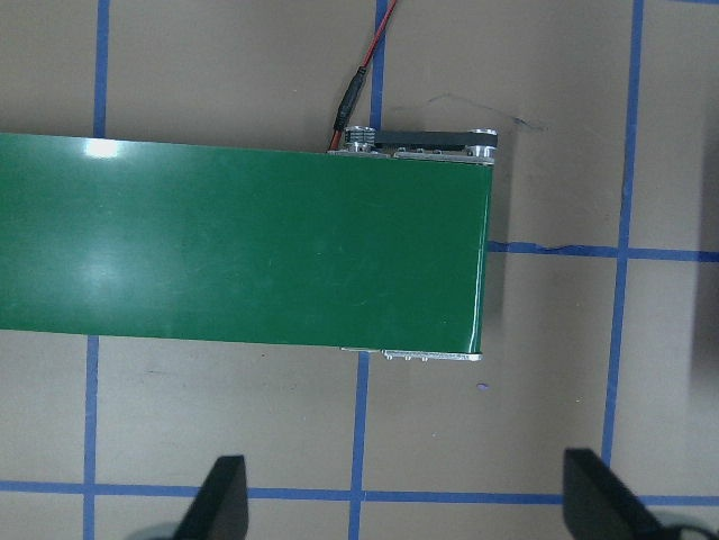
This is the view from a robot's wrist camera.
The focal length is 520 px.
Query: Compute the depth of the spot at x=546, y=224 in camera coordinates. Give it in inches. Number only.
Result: 18.9
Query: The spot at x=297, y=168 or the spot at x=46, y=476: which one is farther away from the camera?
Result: spot at x=46, y=476
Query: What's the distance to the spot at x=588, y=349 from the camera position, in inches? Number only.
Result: 19.3
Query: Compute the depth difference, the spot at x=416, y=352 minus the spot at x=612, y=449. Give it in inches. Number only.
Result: -3.3
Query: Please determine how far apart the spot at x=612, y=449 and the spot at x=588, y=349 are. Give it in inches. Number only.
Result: 4.0
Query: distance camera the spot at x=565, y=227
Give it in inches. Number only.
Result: 19.0
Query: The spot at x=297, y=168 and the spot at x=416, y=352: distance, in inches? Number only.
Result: 6.8
